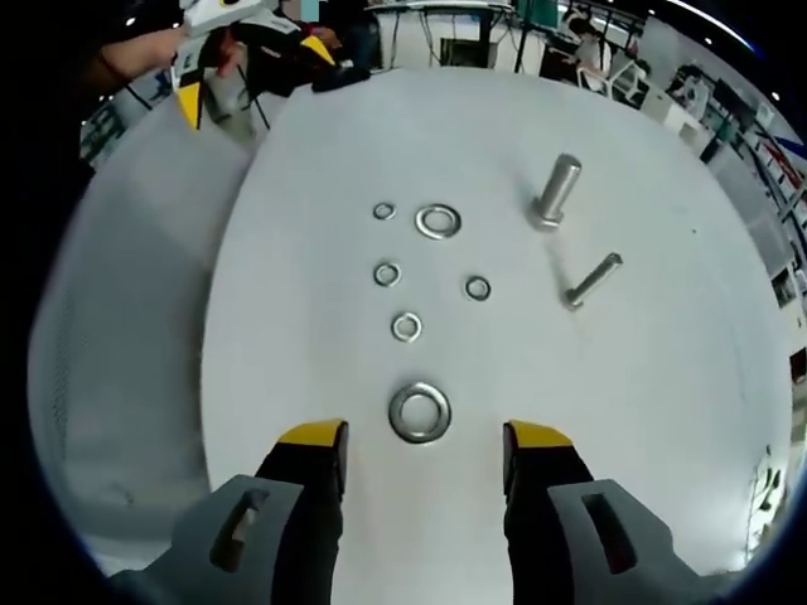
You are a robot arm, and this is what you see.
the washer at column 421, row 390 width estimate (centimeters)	3
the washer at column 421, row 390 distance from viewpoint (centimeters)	15
